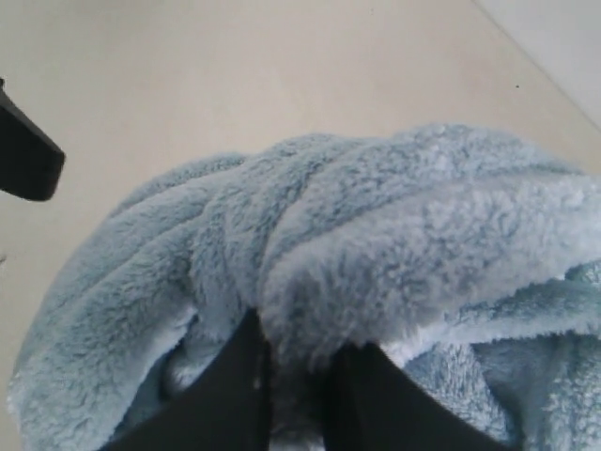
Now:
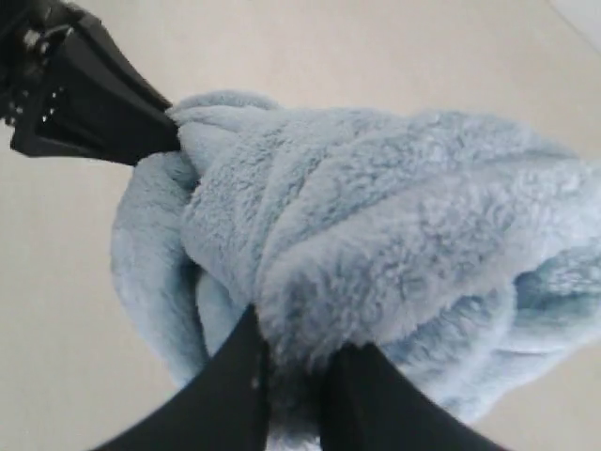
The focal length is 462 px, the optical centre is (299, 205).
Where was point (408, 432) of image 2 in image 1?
on the gripper
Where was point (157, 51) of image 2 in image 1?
[200, 118]
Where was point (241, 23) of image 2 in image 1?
[284, 101]
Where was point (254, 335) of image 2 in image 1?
on the gripper
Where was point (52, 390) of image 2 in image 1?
out of view
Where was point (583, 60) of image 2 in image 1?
out of view
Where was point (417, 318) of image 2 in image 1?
moved
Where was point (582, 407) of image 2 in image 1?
out of view
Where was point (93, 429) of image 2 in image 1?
out of view
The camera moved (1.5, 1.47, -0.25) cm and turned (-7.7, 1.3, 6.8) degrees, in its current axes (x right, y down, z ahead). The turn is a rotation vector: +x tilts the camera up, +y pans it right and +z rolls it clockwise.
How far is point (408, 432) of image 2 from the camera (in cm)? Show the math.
In image 1: it moves with the camera, so can't triangulate
Estimated depth: about 6.3 cm
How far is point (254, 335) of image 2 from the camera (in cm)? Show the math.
In image 1: it moves with the camera, so can't triangulate
Estimated depth: about 9.3 cm
